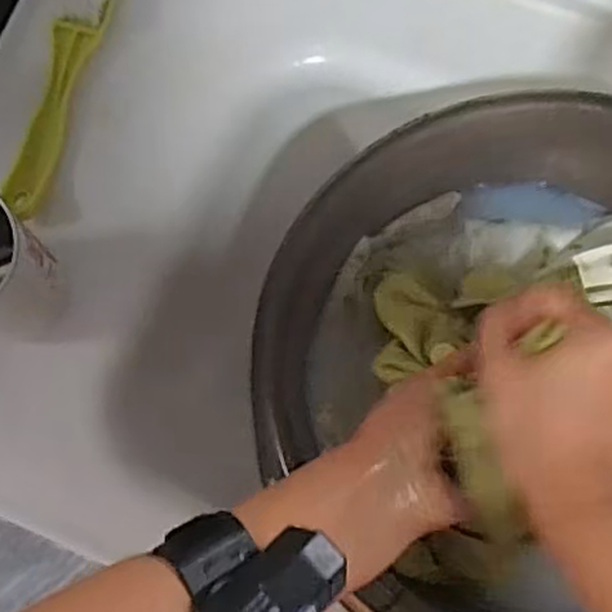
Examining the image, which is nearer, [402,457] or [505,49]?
[402,457]

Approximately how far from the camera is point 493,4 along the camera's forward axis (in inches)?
22.38

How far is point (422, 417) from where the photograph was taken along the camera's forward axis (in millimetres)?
384

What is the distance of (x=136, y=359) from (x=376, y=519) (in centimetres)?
23.4

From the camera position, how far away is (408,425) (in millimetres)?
381

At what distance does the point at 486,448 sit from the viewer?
37.5cm

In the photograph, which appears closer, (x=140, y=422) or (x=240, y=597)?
(x=240, y=597)

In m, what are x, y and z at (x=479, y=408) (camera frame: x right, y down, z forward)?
(0.083, 0.050, 0.376)

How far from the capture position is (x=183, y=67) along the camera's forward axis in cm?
55.6

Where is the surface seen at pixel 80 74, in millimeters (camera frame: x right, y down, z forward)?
(-158, -162, 540)

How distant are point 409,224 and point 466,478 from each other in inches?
9.59

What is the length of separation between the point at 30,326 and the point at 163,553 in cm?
20.5

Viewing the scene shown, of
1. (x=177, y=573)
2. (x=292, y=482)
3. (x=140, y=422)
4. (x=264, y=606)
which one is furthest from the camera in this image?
(x=140, y=422)

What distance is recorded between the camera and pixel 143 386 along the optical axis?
0.526 meters

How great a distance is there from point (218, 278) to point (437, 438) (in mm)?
242

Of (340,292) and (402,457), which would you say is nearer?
(402,457)

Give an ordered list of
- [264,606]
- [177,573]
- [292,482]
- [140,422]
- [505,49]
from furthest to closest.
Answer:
[505,49] → [140,422] → [292,482] → [177,573] → [264,606]

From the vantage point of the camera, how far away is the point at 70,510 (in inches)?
19.12

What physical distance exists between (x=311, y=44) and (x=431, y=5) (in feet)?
0.291

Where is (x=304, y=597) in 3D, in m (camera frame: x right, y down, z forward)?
(-0.001, 0.109, 0.282)

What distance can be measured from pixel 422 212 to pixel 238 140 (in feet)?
0.478

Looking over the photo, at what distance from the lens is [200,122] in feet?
1.841

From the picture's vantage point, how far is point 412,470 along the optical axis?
14.72 inches
